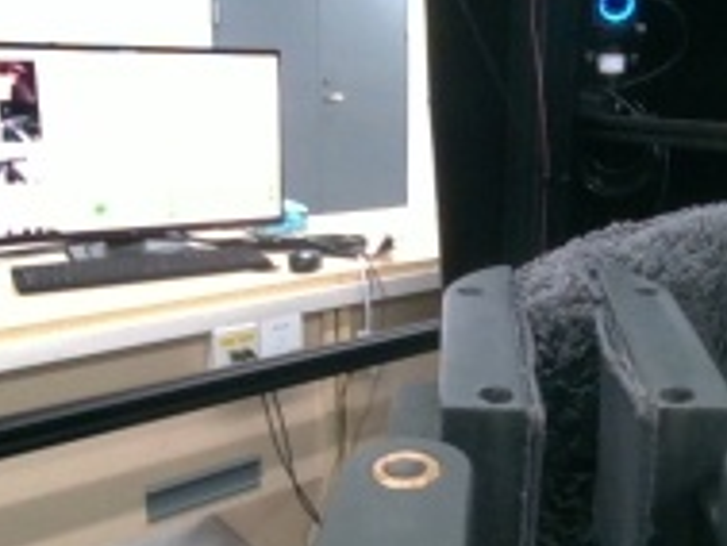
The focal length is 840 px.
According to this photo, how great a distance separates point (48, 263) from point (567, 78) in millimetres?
1000

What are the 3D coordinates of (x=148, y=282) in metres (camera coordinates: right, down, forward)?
(-0.372, 0.018, 1.524)

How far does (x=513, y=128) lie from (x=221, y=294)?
56.9 cm

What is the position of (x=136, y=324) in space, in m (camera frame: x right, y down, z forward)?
(-0.347, 0.081, 1.349)

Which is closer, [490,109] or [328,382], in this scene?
[490,109]

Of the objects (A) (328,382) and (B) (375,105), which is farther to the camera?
(B) (375,105)

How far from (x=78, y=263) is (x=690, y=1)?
3.766 feet

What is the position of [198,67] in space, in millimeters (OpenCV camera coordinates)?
(-314, -399, 1682)

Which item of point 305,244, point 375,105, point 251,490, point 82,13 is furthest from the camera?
point 375,105

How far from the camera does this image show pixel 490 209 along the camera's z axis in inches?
54.95

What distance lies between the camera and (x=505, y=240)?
142.1cm

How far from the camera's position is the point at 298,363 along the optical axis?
3.837ft

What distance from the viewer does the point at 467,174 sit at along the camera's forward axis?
1363 millimetres

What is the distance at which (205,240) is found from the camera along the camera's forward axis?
1.766 metres

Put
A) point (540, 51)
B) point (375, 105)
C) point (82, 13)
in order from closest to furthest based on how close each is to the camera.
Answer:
point (540, 51)
point (82, 13)
point (375, 105)

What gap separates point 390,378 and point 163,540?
767 mm

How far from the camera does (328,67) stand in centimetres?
507.2

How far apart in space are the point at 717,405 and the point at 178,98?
1698mm

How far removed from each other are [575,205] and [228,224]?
2.437ft

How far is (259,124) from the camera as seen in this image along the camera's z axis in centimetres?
176.7

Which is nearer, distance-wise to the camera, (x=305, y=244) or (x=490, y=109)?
(x=490, y=109)

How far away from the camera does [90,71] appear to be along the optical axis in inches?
62.91

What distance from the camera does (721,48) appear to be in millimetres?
1202
